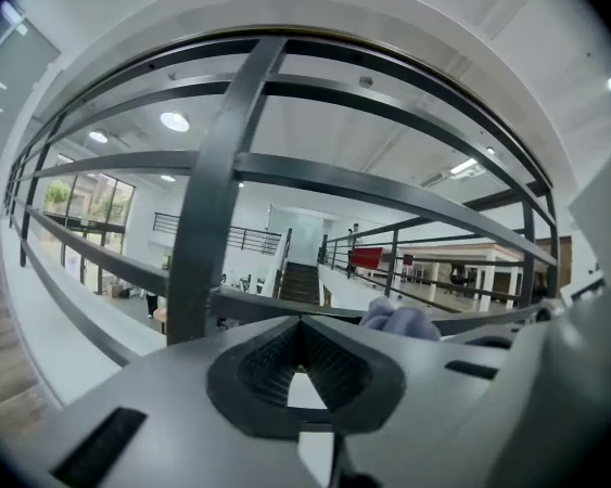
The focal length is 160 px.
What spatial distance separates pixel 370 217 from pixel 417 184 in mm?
2258

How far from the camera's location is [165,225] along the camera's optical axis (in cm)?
611.9

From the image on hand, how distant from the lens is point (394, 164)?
4433mm

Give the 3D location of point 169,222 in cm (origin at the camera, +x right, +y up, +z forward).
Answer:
(-616.7, 91.5, 615.0)

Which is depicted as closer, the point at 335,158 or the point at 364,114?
the point at 364,114

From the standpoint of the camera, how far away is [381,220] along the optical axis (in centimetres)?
668.1

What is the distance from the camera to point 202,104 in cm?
292.8

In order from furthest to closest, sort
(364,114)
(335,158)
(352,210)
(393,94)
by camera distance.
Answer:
(352,210)
(335,158)
(364,114)
(393,94)

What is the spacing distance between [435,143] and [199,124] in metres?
6.443

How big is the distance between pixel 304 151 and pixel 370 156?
2.146 m

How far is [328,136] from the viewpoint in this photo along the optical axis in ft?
13.346

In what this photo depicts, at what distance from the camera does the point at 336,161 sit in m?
5.249

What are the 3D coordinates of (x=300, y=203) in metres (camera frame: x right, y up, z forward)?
(-0.218, 1.681, 6.651)

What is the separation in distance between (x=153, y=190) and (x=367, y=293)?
9.021 m

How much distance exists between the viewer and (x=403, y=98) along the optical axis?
2284 millimetres

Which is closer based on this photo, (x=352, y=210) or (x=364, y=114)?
(x=364, y=114)

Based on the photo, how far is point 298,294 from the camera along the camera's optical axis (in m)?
5.045

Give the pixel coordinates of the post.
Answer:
(214,217)
